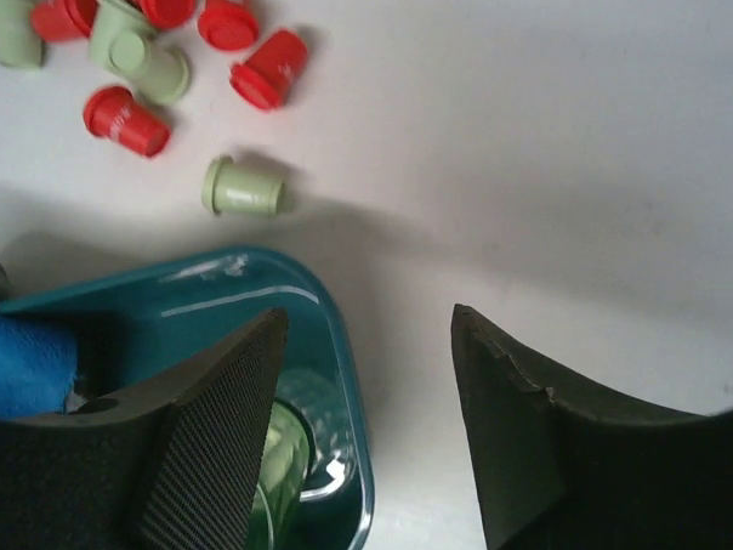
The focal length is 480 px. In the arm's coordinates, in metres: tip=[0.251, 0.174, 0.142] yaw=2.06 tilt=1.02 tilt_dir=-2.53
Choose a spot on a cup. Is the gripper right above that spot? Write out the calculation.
Cup: at (263, 79)
Spot straight below the gripper: (401, 323)
Error right in the image ≈ -0.072 m
Error up in the image ≈ 0.137 m
Image right, in the arm's axes = (cos(yaw), sin(yaw)) = (cos(2.06), sin(2.06)) = (-0.470, 0.883)
Image up, in the arm's axes = (-sin(yaw), cos(yaw)) = (-0.883, -0.470)
Move = error right × image right + error up × image up = -0.072 × (-0.470, 0.883) + 0.137 × (-0.883, -0.470) = (-0.087, -0.128) m
Target = tip + move = (0.251, 0.174) + (-0.087, -0.128) = (0.164, 0.046) m
Distance to move = √((-0.087)² + (-0.128)²) = 0.155 m
Lined up (within 0.02 m)? 0.155 ≥ 0.02, so no
